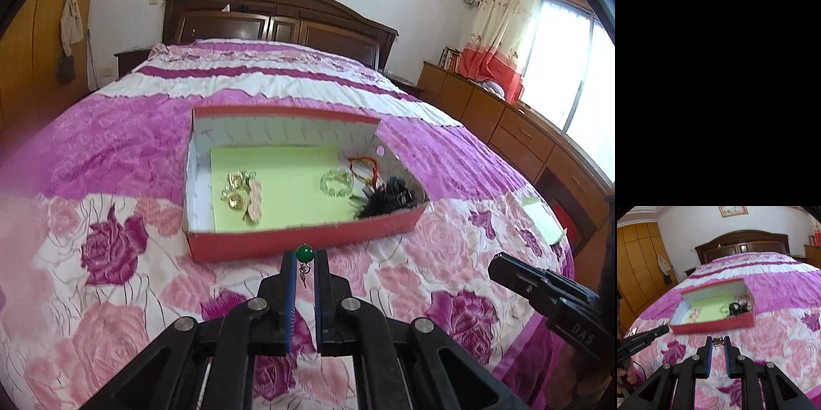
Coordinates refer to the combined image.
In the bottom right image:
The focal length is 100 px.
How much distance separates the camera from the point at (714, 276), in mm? 743 millimeters.
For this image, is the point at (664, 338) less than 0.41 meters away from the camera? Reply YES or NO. YES
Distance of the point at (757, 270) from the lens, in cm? Around 64.9 centimeters.
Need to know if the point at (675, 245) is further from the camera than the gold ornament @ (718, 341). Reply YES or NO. YES
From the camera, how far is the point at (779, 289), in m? 0.342 meters, roughly.
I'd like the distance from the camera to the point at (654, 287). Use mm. 1793 millimeters from the camera.
